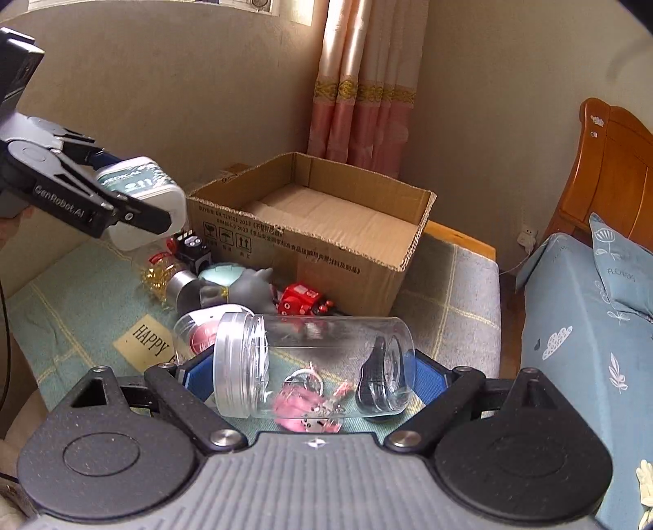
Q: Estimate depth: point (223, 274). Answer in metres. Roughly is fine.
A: 0.31
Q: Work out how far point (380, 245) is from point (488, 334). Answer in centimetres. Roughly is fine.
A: 18
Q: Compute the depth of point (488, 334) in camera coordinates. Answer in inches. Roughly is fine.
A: 12
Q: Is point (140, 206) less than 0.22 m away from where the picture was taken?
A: yes
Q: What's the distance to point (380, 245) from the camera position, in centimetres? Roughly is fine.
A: 40
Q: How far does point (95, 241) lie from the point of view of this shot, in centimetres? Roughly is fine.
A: 37
